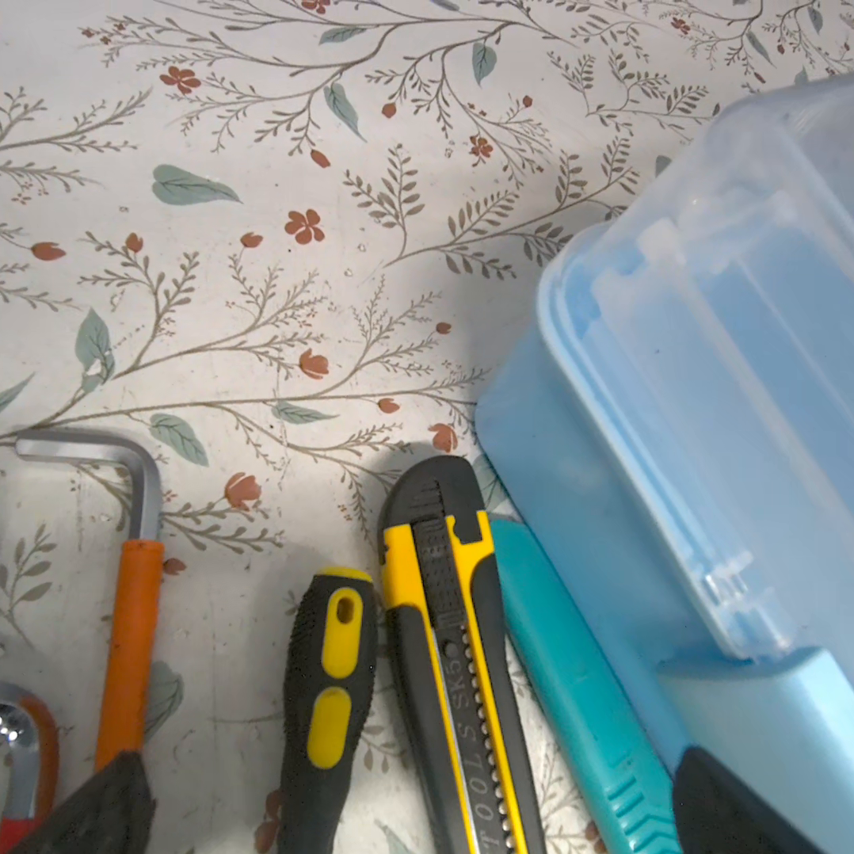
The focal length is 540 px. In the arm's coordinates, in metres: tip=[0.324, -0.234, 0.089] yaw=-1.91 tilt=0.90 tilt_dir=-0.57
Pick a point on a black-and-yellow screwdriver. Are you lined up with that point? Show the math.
Black-and-yellow screwdriver: at (318, 741)
Spot straight below the gripper: (347, 760)
Offset right in the image ~ -0.008 m
Offset up in the image ~ 0.005 m
Image right, in the arm's axes = (cos(yaw), sin(yaw)) = (cos(-1.91), sin(-1.91)) = (-0.333, -0.943)
Image up, in the arm's axes = (-sin(yaw), cos(yaw)) = (0.943, -0.333)
Move = offset right * image right + offset up * image up = -0.008 * (-0.333, -0.943) + 0.005 * (0.943, -0.333) = (0.007, 0.006) m
Goal = tip + move = (0.324, -0.234) + (0.007, 0.006) = (0.331, -0.228) m
Length of the move = sqrt(0.007**2 + 0.006**2) = 0.009 m
Lined up (within 0.02 m)? 0.009 < 0.02, so yes
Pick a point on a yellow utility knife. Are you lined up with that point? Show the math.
Yellow utility knife: at (459, 699)
Spot straight below the gripper: (347, 760)
Offset right in the image ~ 0.035 m
Offset up in the image ~ 0.015 m
Image right, in the arm's axes = (cos(yaw), sin(yaw)) = (cos(-1.91), sin(-1.91)) = (-0.333, -0.943)
Image up, in the arm's axes = (-sin(yaw), cos(yaw)) = (0.943, -0.333)
Move = offset right * image right + offset up * image up = 0.035 * (-0.333, -0.943) + 0.015 * (0.943, -0.333) = (0.002, -0.038) m
Goal = tip + move = (0.324, -0.234) + (0.002, -0.038) = (0.326, -0.272) m
Length of the move = sqrt(0.002**2 + (-0.038)**2) = 0.038 m
Lined up (within 0.02 m)? 0.038 >= 0.02, so no
